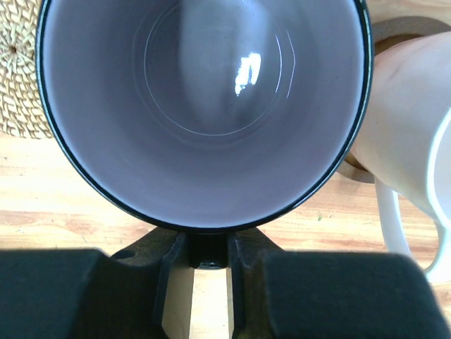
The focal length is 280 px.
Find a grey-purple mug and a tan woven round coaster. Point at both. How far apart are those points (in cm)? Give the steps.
Grey-purple mug: at (206, 114), depth ≈ 13.8 cm
Tan woven round coaster: at (22, 116), depth ≈ 17.5 cm
Difference in the image plane ≈ 12.1 cm
Depth difference = 17.5 − 13.8 = 3.7 cm
Total distance = √(difference in the image plane² + depth difference²) = √(12.1² + 3.7²) = 12.7 cm
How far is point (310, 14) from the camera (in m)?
0.09
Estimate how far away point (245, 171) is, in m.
0.10
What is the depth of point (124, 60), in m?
0.11
